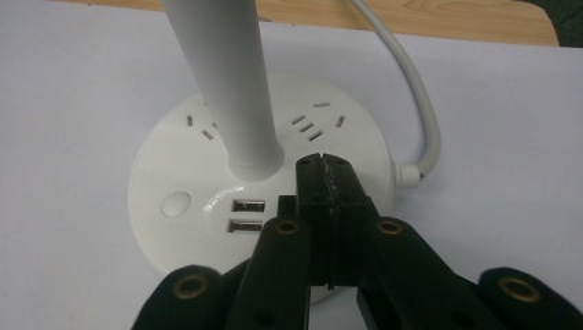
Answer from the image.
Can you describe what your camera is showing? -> A black gripper is held over a round white base with power outlets, two USB ports, a button, an upright post and a cable, all on a white surface.
What's the distance from my viewpoint to the spot at column 396, row 103? -> 18.3 centimeters.
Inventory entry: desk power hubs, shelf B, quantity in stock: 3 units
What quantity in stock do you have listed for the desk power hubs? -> 3 units
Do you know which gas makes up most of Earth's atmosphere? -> Nitrogen
How far into the scene is the round button seen at column 175, row 204, counting from the camera? -> 12.3 centimeters.
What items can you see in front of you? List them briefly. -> Round white base with outlets and USB ports, white post, cable, black gripper
